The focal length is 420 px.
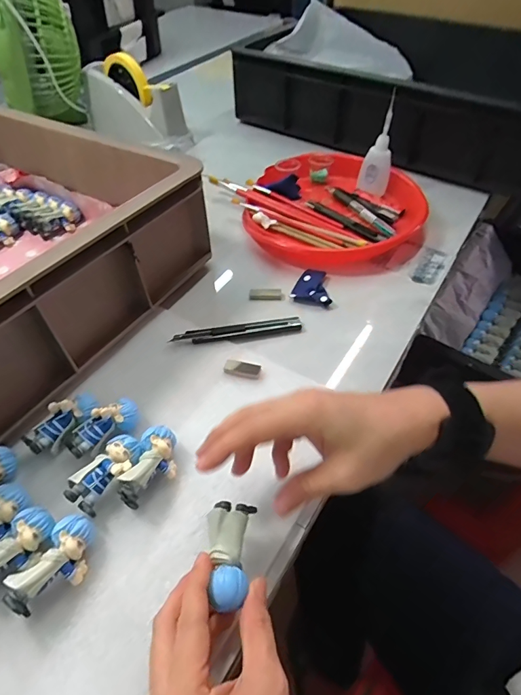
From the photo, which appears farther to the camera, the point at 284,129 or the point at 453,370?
the point at 284,129

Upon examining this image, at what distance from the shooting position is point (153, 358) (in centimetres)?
41.8

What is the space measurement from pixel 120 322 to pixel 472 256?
64.4 centimetres

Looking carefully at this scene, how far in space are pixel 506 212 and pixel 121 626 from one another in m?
0.858

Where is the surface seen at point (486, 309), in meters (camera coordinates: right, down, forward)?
(0.410, -0.068, 0.756)

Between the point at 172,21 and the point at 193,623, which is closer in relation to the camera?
the point at 193,623

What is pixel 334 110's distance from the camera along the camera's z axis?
2.215 feet

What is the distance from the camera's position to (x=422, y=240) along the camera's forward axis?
54.5cm

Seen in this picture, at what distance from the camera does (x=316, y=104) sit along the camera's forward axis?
69.2 cm

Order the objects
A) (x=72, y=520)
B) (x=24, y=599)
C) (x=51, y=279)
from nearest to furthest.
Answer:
1. (x=24, y=599)
2. (x=72, y=520)
3. (x=51, y=279)

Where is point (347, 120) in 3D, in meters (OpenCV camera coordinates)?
(0.140, -0.363, 0.666)

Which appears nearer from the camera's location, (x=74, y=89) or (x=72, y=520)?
(x=72, y=520)

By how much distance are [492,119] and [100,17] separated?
2.829 ft

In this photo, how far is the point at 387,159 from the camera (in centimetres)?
57.9

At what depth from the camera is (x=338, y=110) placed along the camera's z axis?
66.7 cm

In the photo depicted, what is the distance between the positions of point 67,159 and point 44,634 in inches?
19.55

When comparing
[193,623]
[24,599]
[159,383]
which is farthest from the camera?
[159,383]

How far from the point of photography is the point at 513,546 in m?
1.130

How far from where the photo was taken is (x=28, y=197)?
58.2cm

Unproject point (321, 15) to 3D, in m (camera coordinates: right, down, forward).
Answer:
(0.125, -0.675, 0.847)

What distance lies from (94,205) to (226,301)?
23.0 cm

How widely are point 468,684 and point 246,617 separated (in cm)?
49.6

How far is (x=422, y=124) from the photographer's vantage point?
0.651 m
